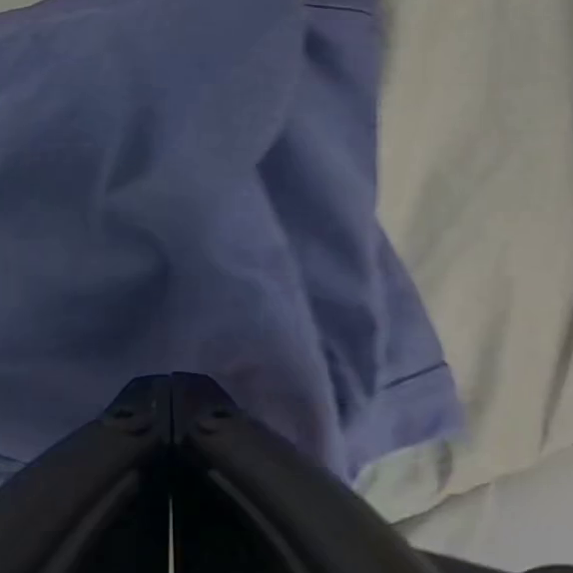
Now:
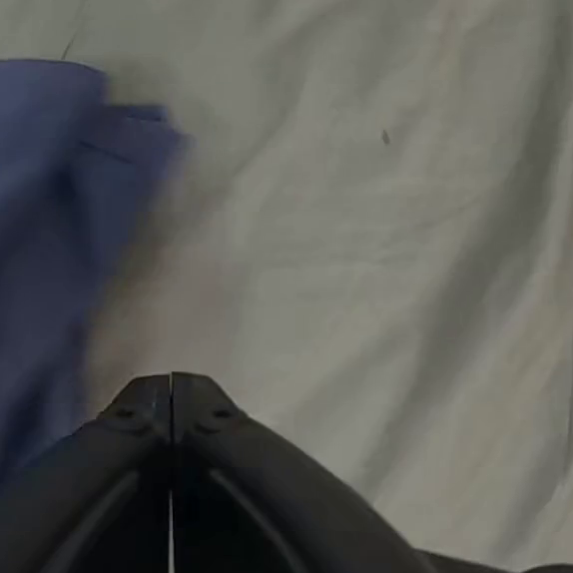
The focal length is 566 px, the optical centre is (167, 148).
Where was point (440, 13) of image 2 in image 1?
out of view
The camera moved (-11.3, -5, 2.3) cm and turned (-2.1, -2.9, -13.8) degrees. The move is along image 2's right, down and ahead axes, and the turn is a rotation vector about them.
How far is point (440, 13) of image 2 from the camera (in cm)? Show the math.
In image 1: out of view, so can't triangulate
Depth by eye: about 22.1 cm
